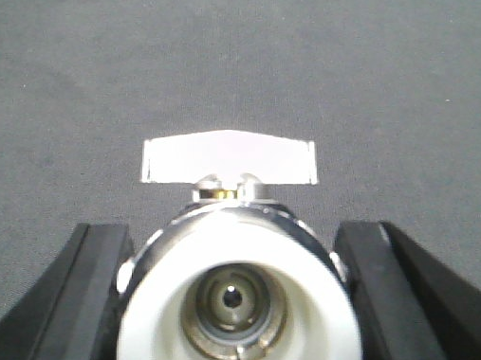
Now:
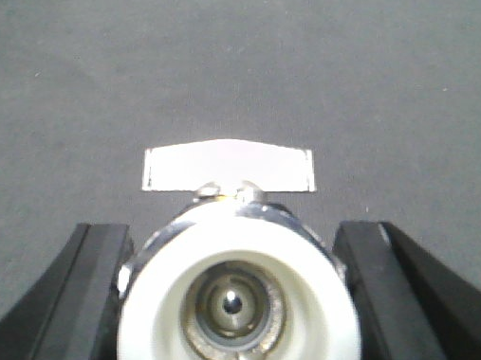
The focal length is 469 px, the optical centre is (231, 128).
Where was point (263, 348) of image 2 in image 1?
moved
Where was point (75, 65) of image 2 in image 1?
[65, 75]
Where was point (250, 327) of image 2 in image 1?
moved
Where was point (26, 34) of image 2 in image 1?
[14, 42]
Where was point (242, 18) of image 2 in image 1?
[238, 24]
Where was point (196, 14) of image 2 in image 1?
[191, 20]
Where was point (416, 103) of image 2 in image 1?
[418, 114]
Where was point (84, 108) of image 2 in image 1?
[74, 121]
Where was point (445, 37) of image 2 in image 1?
[447, 44]
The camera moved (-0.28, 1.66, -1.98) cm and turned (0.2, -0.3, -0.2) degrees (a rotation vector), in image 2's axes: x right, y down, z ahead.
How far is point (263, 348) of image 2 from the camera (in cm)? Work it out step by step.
In image 1: it moved, so can't triangulate
Depth ≈ 10.0 cm
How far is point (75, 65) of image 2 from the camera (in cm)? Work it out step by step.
In image 1: (65, 75)
Lens distortion: small
Corrected for the turn = (65, 75) rotated by (-0.2, 0.3, 0.2) degrees = (68, 76)
Parallax in y = 76 - 65 = 11 px
Pixels from centre = 76 - 128 = -52 px
Depth = (focal length * move down - pixels from centre * move ahead) / parallax = (469 * 1.66 - (-52) * (-1.98)) / 11 = (778.54 - 102.96) / 11 = 675.58 / 11 = 61.4 cm
